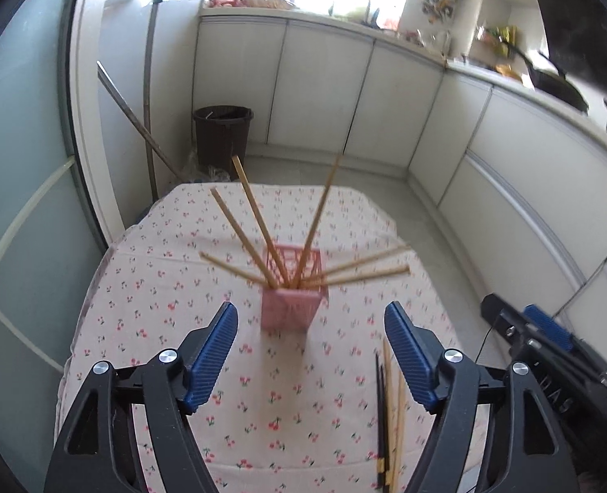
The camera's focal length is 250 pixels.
Input: Need the farther of point (367,346) and point (126,242) from the camera. Tell me briefly.
Output: Point (126,242) is further.
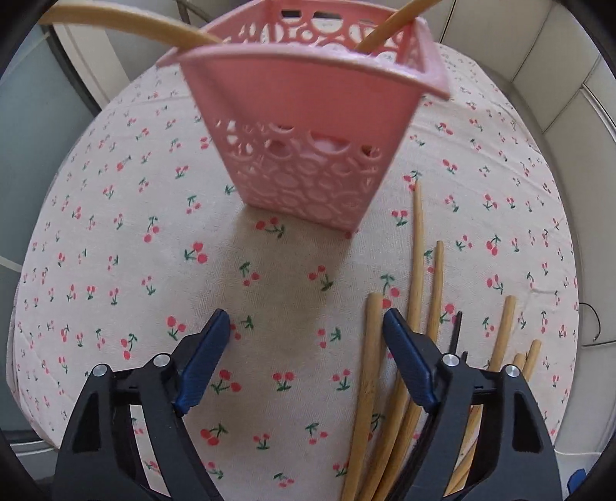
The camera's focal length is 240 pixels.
Input: Need the farther of point (111,169) and point (143,284) from the camera. Tell me briefly.
Output: Point (111,169) is further.
